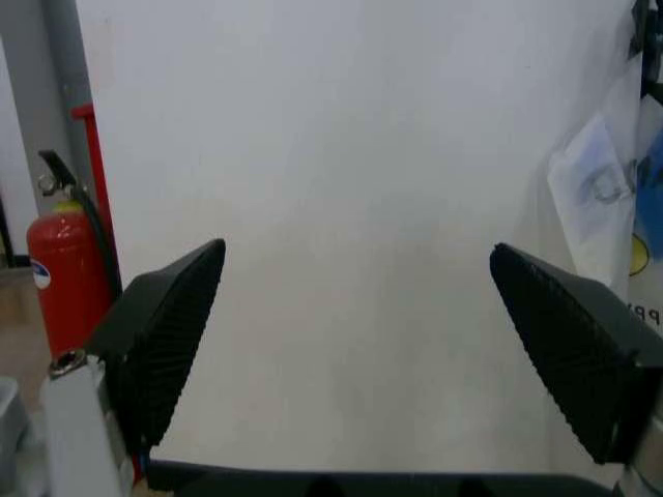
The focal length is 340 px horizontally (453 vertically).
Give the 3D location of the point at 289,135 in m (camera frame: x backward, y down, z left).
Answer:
(-0.510, -0.132, 0.061)

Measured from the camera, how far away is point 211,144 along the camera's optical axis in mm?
532

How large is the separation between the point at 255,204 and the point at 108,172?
0.872 ft

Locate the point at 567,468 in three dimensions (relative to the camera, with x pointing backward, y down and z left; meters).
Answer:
(-0.531, 0.259, -0.377)

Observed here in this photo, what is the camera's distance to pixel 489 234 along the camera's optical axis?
1.605 ft

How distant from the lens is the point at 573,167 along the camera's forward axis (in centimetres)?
45.6

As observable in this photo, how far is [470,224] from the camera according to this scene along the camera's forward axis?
0.491 m

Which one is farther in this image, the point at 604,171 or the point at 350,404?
the point at 350,404

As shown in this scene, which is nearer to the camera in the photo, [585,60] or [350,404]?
[585,60]

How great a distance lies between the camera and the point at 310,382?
0.577m

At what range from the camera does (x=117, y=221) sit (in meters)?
0.583

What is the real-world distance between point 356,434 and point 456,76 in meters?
0.452

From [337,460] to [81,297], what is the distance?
1.665 feet

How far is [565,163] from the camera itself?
17.99 inches

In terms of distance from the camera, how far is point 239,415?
2.005ft

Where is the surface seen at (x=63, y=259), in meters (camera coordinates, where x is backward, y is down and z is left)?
(-0.579, 0.011, 0.463)

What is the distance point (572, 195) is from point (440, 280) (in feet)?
0.642

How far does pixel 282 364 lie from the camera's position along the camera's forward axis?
0.579m

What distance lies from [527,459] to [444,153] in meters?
0.394

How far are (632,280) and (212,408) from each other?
681mm
